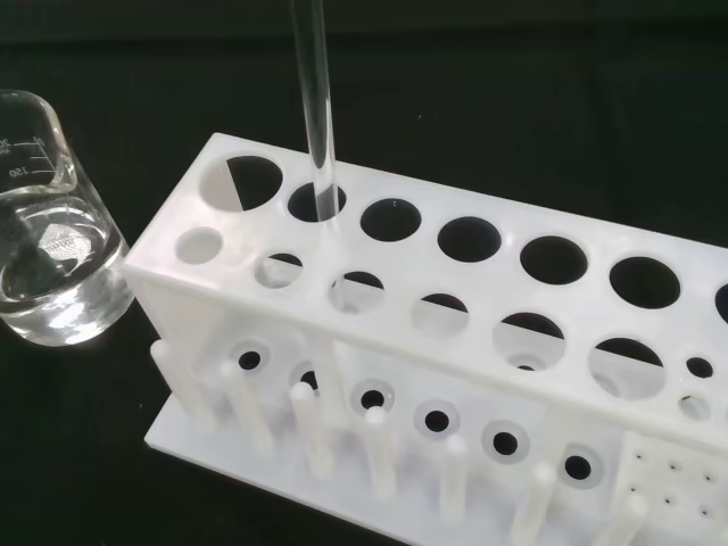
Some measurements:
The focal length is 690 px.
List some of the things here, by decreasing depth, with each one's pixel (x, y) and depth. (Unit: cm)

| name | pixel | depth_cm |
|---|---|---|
| glass beaker | [61, 251] | 29.3 |
| white test tube rack | [422, 363] | 21.5 |

